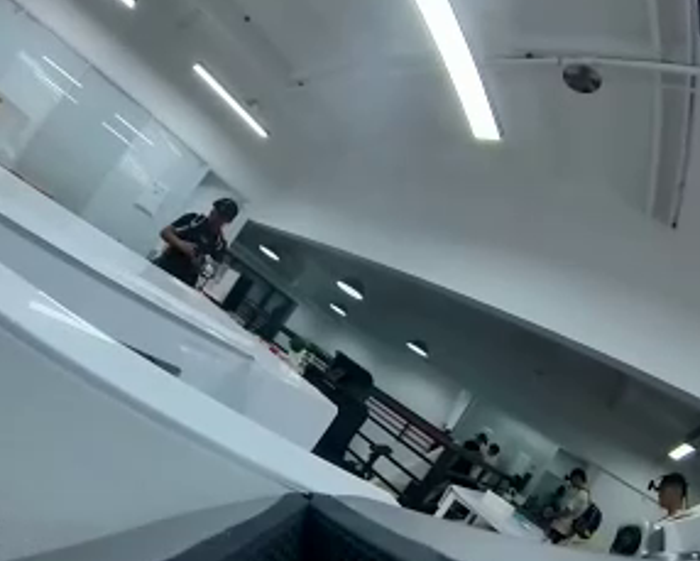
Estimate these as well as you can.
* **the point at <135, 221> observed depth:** 180.9 in.
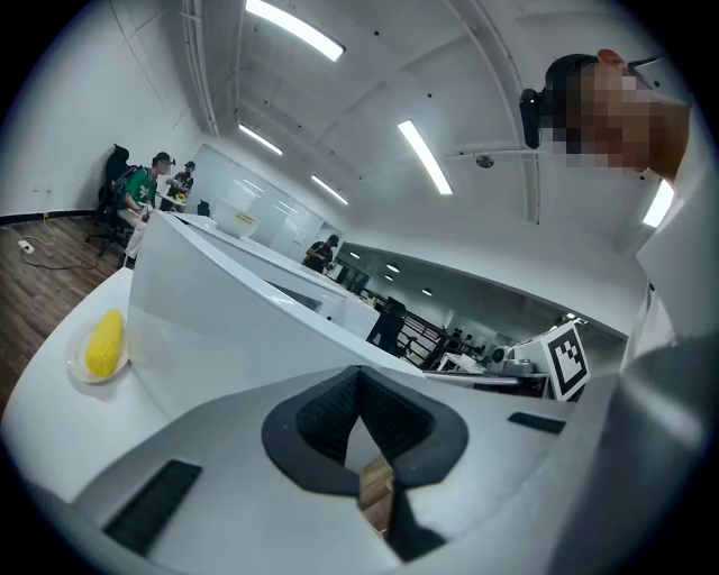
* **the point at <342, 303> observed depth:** 14.3 in.
